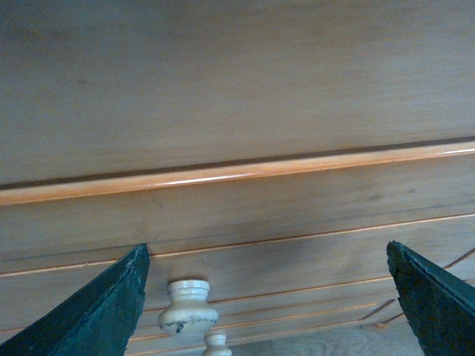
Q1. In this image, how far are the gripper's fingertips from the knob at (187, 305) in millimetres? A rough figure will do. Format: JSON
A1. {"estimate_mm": 40}

